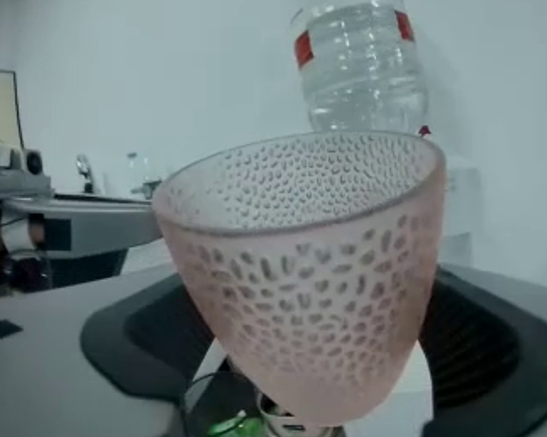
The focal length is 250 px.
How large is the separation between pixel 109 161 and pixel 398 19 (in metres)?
1.153

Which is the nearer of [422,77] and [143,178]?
[422,77]

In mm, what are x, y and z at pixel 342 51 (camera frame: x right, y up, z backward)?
(106, 258, -331)

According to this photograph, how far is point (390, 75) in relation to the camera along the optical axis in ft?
1.062

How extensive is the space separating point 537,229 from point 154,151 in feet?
4.199

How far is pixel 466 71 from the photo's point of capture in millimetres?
468

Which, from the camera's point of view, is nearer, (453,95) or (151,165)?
(453,95)

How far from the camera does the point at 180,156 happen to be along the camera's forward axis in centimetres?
85.5

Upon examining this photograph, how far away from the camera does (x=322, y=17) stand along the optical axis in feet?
1.070

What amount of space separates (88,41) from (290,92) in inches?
41.98

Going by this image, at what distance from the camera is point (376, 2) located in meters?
0.289

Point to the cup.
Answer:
(302,270)

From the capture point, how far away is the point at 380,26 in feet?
0.983

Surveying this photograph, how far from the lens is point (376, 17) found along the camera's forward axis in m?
0.296

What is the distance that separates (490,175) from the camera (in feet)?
1.772

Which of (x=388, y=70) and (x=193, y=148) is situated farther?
(x=193, y=148)

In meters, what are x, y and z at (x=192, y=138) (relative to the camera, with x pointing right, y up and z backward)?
(-0.276, 0.253, -0.815)

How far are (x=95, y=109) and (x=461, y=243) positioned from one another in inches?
52.66
